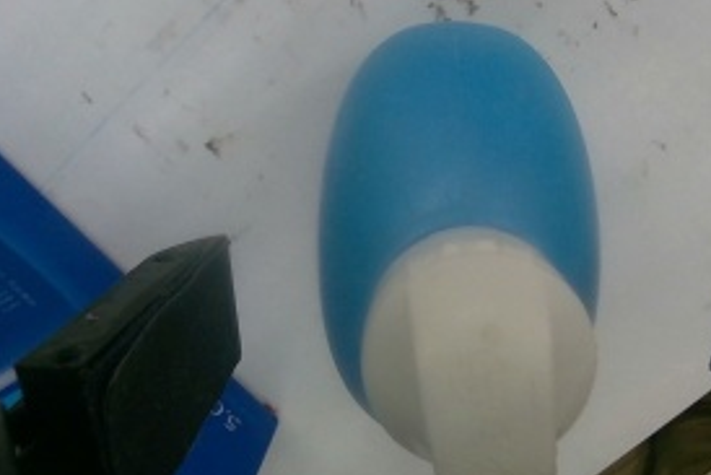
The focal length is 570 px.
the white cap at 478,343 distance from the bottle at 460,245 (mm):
15
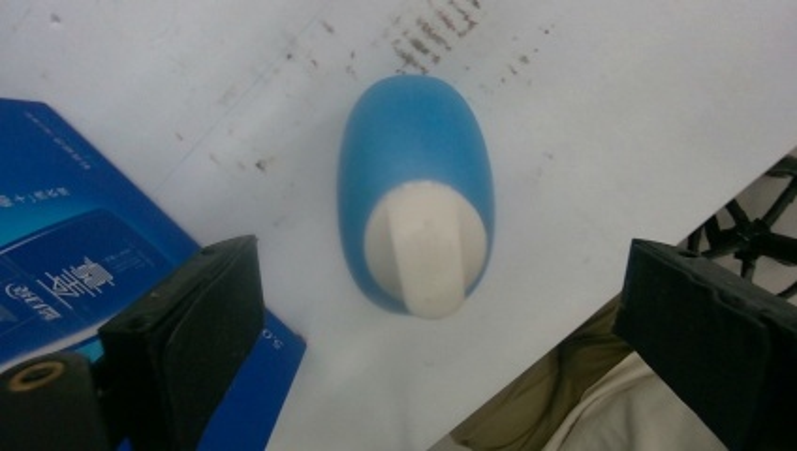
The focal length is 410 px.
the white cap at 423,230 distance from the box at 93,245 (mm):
203
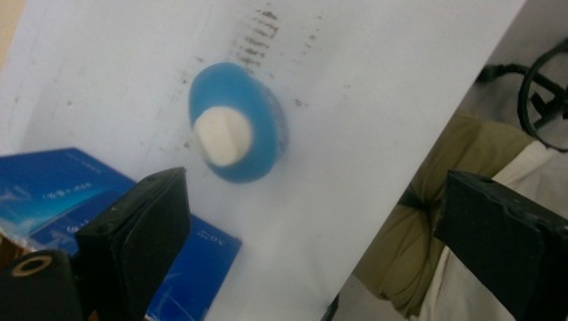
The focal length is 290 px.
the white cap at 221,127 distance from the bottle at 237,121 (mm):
10
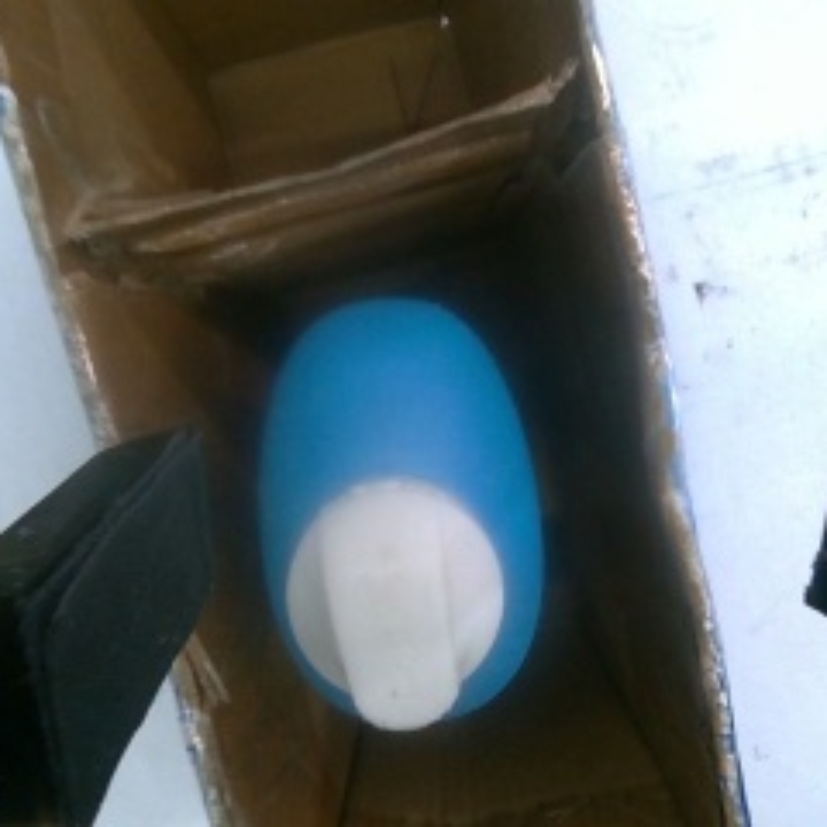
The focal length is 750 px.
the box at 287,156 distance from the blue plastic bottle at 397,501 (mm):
216
